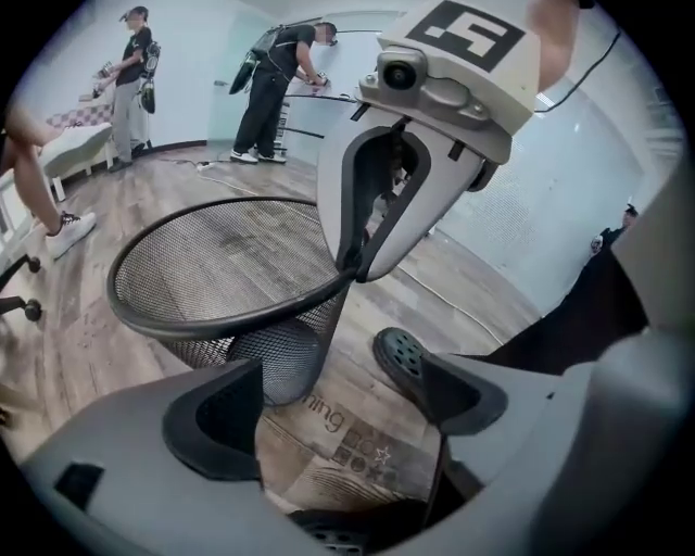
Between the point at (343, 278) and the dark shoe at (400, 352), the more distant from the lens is the dark shoe at (400, 352).
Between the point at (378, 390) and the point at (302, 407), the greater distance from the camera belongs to the point at (378, 390).
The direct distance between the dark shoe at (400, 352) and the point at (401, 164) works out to 355 mm.
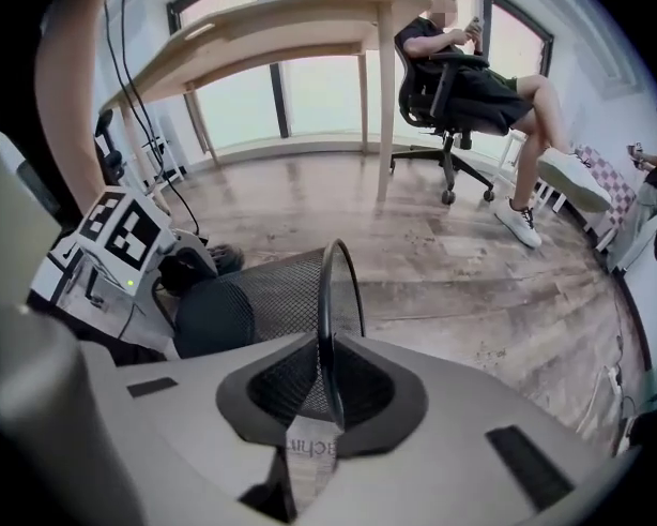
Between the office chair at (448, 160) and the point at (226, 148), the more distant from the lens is the point at (226, 148).
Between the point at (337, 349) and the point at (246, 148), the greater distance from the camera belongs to the point at (246, 148).
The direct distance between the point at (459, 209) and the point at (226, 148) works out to 1963 mm.
